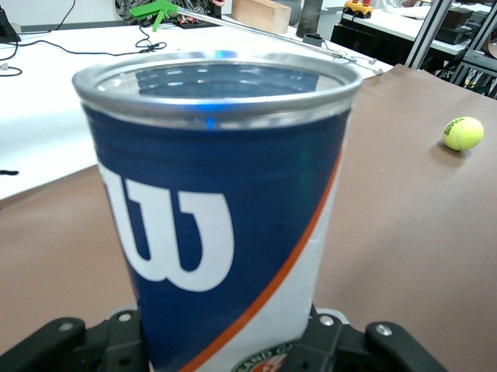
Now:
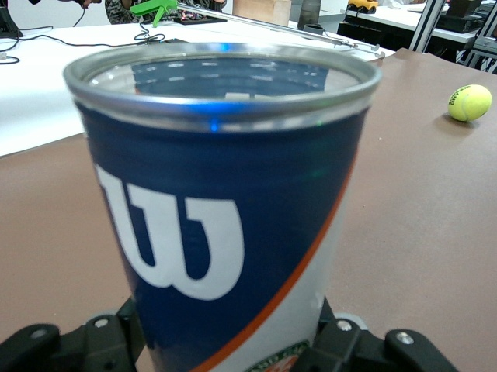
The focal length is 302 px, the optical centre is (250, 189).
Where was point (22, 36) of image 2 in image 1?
[20, 40]
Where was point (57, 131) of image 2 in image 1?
[73, 160]
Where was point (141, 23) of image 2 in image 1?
[141, 26]
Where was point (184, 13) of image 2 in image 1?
[184, 17]
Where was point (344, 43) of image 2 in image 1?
[343, 56]
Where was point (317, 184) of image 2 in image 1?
on the gripper
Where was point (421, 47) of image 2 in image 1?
[417, 62]
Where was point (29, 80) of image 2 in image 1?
[36, 98]
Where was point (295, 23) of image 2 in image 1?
[294, 29]
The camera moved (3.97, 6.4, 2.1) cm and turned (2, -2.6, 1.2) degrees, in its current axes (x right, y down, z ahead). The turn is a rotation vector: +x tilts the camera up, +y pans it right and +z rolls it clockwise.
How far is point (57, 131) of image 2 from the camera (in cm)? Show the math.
Match in image 1: (73, 160)
Lens distortion: small
Corrected for the turn = (73, 160) rotated by (-2, 2.6, -1.2) degrees = (91, 175)
Shift in y = 175 - 131 = 44 px
Pixels from centre = 175 - 189 = -14 px
Depth = (focal length * move down - pixels from centre * move ahead) / shift = (302 * 6.4 - (-14) * 2.1) / 44 = (1932.8 - (-29.4)) / 44 = 1962.2 / 44 = 44.6 cm
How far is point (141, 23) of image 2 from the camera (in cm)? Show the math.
Match in image 1: (141, 26)
Lens distortion: small
Corrected for the turn = (141, 26) rotated by (-2, 2.6, -1.2) degrees = (155, 44)
Shift in y = 44 - 23 = 21 px
Pixels from centre = 44 - 189 = -145 px
Depth = (focal length * move down - pixels from centre * move ahead) / shift = (302 * 6.4 - (-145) * 2.1) / 21 = (1932.8 - (-304.5)) / 21 = 2237.3 / 21 = 106.5 cm
